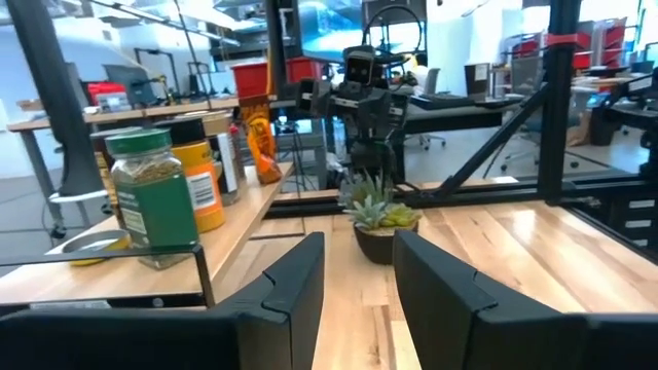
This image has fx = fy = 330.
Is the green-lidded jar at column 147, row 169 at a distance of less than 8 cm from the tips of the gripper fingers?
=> No.
